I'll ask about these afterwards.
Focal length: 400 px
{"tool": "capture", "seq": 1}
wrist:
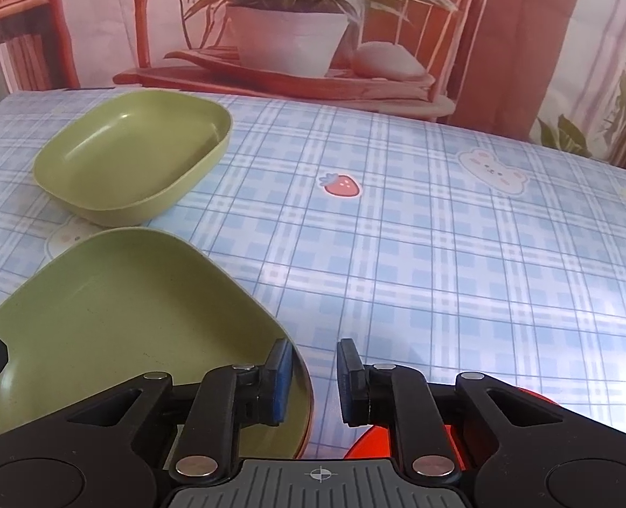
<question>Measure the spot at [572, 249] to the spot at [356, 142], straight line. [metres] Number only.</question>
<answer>0.198</answer>
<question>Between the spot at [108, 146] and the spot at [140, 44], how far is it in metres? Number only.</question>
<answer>0.245</answer>
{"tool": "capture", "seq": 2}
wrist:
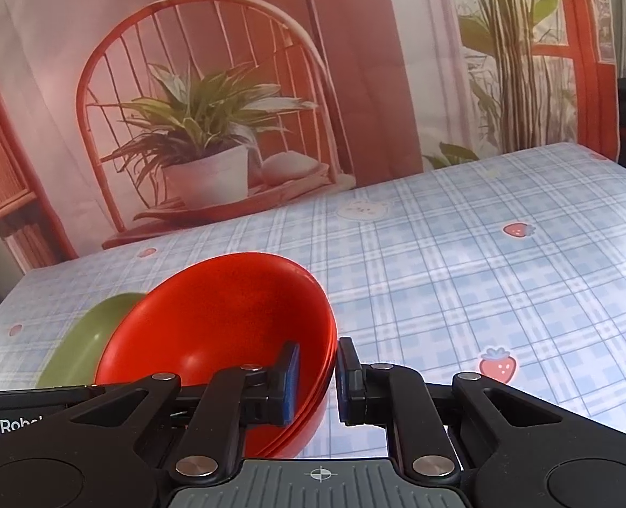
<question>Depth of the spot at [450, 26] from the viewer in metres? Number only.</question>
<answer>0.489</answer>
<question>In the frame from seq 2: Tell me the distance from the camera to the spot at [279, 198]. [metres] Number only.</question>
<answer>0.640</answer>
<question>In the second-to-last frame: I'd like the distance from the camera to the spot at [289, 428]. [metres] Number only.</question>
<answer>0.131</answer>
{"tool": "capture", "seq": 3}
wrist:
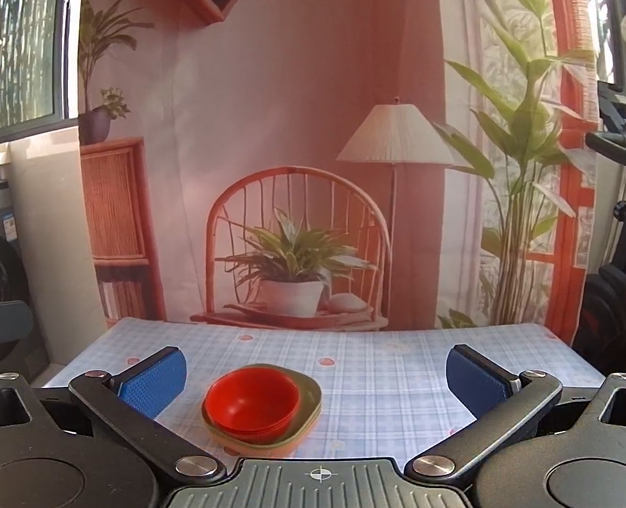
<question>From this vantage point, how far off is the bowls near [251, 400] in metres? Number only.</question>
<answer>0.513</answer>
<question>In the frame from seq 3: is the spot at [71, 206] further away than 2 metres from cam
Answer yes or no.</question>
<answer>no</answer>
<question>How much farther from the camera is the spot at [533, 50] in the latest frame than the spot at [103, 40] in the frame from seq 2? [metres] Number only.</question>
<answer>0.212</answer>
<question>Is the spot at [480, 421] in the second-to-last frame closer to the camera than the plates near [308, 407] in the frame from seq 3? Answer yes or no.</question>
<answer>yes</answer>
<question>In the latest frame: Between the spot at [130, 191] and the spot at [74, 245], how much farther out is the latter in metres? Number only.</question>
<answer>0.479</answer>
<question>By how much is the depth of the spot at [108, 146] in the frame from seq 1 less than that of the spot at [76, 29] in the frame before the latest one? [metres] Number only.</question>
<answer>0.160</answer>
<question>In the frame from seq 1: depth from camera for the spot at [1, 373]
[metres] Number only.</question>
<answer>0.136</answer>
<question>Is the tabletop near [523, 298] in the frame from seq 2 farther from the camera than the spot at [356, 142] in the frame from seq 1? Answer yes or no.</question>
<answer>no</answer>
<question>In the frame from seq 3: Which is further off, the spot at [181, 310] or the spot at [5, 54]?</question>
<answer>spot at [5, 54]</answer>
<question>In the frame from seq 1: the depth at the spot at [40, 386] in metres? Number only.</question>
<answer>0.141</answer>
